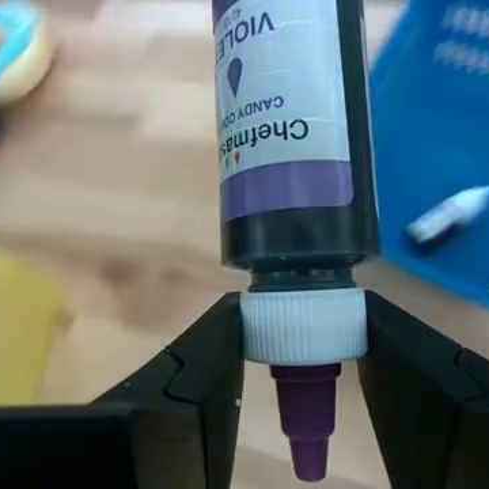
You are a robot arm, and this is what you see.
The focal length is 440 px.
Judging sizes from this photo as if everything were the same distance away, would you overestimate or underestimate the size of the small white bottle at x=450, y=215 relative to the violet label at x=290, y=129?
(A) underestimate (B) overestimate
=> A
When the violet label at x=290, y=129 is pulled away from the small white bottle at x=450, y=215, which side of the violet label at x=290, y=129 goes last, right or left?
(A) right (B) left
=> A
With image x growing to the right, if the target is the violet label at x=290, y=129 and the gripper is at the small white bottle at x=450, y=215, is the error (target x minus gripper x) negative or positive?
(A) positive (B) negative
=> B
